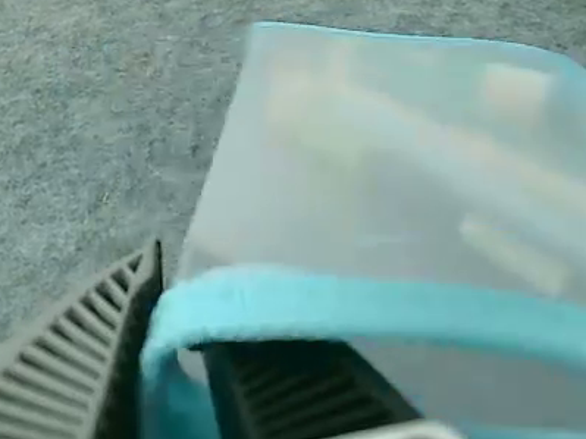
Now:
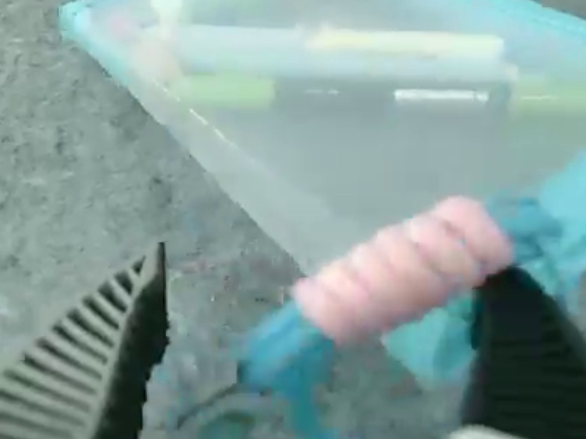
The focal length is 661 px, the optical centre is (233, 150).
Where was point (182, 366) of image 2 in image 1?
hidden
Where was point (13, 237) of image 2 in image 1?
[135, 227]
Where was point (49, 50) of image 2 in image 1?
[200, 54]
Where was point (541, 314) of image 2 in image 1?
on the gripper
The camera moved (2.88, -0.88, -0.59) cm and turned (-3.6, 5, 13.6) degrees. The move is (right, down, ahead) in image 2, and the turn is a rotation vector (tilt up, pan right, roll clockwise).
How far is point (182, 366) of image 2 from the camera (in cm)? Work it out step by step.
Match in image 1: hidden, so can't triangulate
Depth ≈ 19.7 cm
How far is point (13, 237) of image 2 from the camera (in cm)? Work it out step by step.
Match in image 1: (135, 227)
Lens distortion: small
Corrected for the turn = (135, 227) rotated by (3.6, -5, -13.6) degrees = (93, 214)
Disparity in x = 93 − 13 = 80 px
Pixels from centre = 93 − 233 = -140 px
Depth = (focal length × move right − pixels from centre × move ahead) / disparity = (661 × 2.88 − (-140) × (-0.59)) / 80 = (1903.68 − 82.6) / 80 = 1821.08 / 80 = 22.8 cm
